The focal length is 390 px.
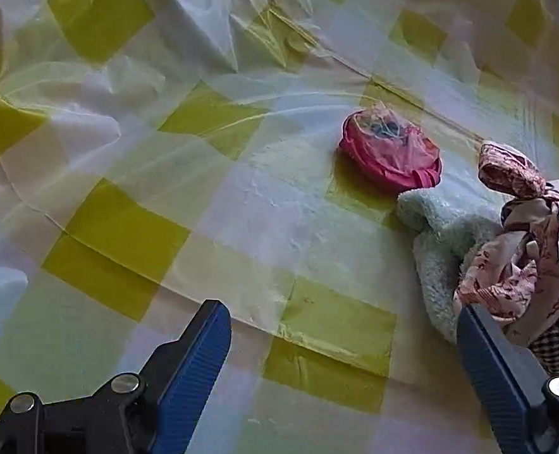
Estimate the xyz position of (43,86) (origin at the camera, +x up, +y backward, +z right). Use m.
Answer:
(0.070, -0.169, -0.128)

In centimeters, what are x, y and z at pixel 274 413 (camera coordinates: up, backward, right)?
(-7.7, -14.8, -0.4)

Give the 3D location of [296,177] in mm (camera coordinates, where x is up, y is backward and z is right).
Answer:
(29, -230, 10)

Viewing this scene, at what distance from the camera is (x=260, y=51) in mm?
281

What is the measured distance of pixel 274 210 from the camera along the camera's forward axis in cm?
21.0

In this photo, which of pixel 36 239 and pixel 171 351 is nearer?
pixel 171 351

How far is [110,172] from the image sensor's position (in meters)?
0.193

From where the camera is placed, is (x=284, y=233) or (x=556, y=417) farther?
(x=284, y=233)

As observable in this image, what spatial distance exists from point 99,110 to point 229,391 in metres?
0.163

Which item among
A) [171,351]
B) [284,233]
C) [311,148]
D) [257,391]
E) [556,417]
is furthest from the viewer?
[311,148]

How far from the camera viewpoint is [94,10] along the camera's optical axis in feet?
0.599

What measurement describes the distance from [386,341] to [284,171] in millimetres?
113

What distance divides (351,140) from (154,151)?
0.121 metres

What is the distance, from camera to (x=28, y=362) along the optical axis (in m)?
0.131

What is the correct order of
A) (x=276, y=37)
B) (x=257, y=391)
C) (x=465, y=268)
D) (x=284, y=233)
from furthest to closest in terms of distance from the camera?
(x=276, y=37), (x=284, y=233), (x=465, y=268), (x=257, y=391)

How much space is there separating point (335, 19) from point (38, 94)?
0.878ft

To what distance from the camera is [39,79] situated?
0.167 meters

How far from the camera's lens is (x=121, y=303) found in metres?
0.159

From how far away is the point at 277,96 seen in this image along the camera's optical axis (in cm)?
26.9

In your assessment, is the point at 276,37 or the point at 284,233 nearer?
the point at 284,233

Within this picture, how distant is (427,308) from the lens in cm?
18.2

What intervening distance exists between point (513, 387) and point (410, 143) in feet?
0.674

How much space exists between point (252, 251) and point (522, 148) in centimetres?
30.5
